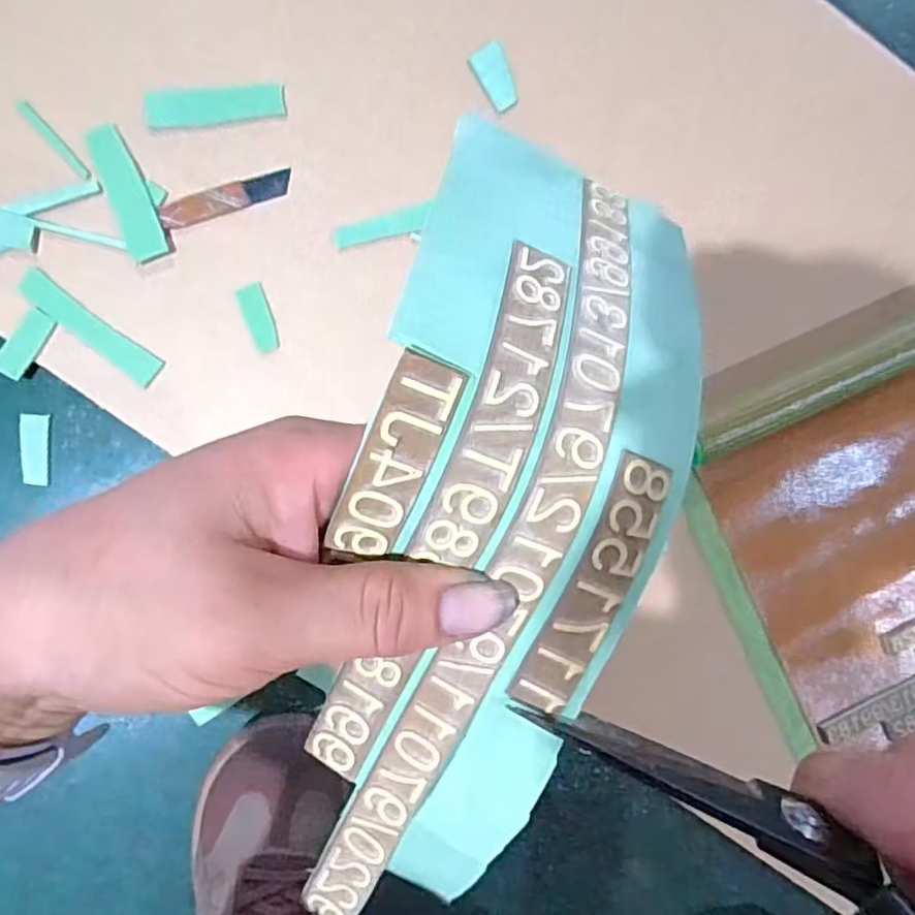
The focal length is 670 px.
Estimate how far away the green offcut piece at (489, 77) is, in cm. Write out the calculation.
Edge pixels: (480, 47), (514, 106)
Physical span: about 4.9 cm
Span in pixels = sqrt((514 - 480)^2 + (106 - 47)^2) = 68 px
Distance from the camera = focal length * physical span / span in pixels = 670 * 4.9 / 68 = 48.3 cm
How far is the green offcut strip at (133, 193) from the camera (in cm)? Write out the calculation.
Edge pixels: (101, 125), (155, 260)
Physical span: about 9.9 cm
Span in pixels = sqrt((155 - 101)^2 + (260 - 125)^2) = 145 px
Distance from the camera = focal length * physical span / span in pixels = 670 * 9.9 / 145 = 45.7 cm
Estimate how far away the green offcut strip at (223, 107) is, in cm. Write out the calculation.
Edge pixels: (143, 111), (286, 102)
Physical span: about 9.8 cm
Span in pixels = sqrt((286 - 143)^2 + (111 - 102)^2) = 143 px
Distance from the camera = focal length * physical span / span in pixels = 670 * 9.8 / 143 = 45.9 cm
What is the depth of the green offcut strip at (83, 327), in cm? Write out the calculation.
Edge pixels: (23, 278), (155, 377)
Physical span: about 11.3 cm
Span in pixels = sqrt((155 - 23)^2 + (377 - 278)^2) = 165 px
Distance from the camera = focal length * physical span / span in pixels = 670 * 11.3 / 165 = 45.9 cm
